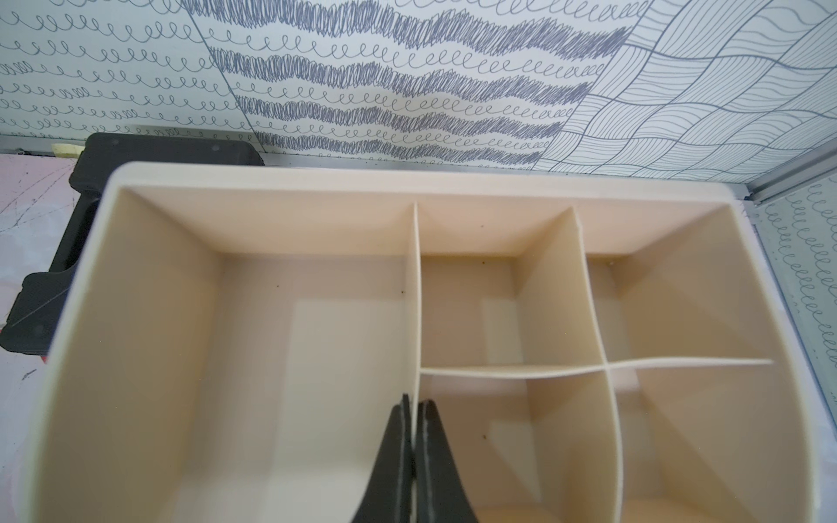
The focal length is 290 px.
**Question:** What's the straight-line gap from fingertip to the upright divider at <416, 295> in millimetres?
**Answer:** 38 millimeters

